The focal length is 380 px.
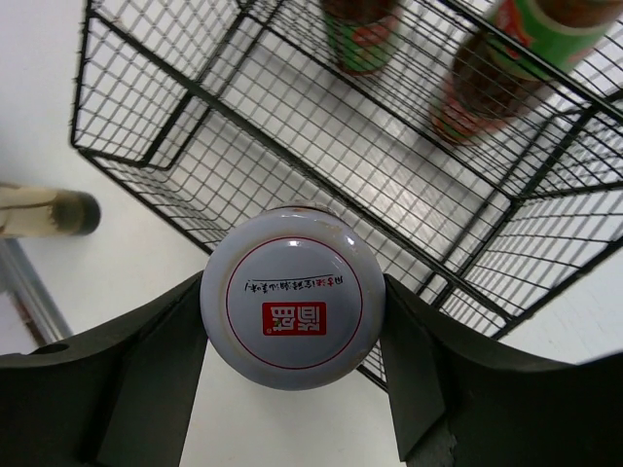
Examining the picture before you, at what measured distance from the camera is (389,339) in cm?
12.4

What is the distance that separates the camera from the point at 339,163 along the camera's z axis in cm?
32.5

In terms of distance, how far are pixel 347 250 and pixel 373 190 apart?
0.21 m

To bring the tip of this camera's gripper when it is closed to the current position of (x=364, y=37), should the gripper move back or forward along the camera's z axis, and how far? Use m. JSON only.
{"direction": "forward", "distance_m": 0.066}

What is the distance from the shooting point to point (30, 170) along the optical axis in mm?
365

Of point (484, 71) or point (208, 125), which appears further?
point (208, 125)

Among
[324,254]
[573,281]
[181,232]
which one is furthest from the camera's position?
[181,232]

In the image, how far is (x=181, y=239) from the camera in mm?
346

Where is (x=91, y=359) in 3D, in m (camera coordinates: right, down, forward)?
(-0.039, 0.021, 0.067)

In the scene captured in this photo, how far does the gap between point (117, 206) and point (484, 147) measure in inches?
12.89

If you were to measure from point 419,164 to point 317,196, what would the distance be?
0.09 metres

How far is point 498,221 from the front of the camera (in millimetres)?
278

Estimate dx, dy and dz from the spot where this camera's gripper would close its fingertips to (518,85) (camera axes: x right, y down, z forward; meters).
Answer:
(0.095, -0.083, 0.012)

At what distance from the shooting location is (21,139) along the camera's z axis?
1.198 feet

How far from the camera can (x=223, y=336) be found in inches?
4.91

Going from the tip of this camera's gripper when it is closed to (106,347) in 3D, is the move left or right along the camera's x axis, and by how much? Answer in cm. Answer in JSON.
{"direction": "left", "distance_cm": 3.5}

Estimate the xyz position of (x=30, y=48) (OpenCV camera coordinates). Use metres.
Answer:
(-0.268, -0.183, 0.360)

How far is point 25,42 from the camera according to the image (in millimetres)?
361

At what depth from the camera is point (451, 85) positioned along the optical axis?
204mm

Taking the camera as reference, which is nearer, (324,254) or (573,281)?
(324,254)

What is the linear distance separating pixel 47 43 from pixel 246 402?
0.39 m

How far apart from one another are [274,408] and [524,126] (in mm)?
317

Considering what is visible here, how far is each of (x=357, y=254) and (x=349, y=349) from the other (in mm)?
31

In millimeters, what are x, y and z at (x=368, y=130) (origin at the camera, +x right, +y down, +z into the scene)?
(48, -91, 320)

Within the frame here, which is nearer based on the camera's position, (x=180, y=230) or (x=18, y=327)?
(x=180, y=230)

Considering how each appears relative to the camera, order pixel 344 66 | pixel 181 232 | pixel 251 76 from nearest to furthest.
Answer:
pixel 181 232 < pixel 344 66 < pixel 251 76

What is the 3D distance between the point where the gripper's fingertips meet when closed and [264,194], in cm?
19.5
